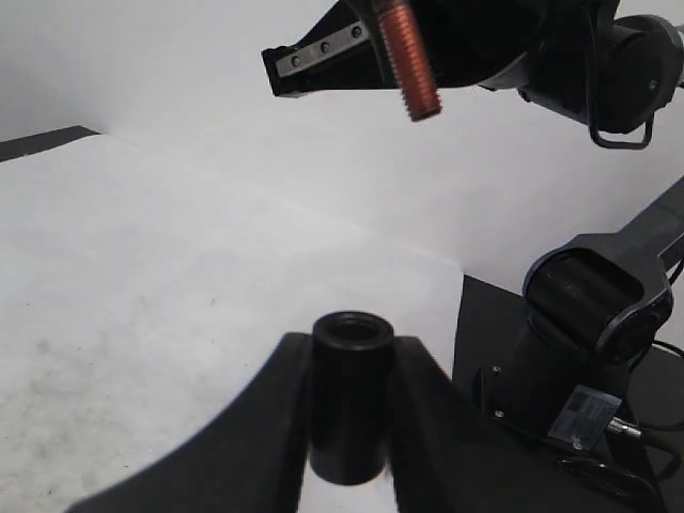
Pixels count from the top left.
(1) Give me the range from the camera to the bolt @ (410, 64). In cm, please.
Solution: Around 12.8 cm.
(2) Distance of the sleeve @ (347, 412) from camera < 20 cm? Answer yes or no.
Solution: Yes.
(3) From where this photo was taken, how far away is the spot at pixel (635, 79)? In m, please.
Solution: It's roughly 0.289 m from the lens.
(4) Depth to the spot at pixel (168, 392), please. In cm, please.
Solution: Depth: 40.5 cm.
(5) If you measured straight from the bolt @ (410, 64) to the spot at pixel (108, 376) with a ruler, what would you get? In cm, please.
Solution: It comes to 36.8 cm.
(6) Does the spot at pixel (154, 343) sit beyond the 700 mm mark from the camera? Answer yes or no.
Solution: No.
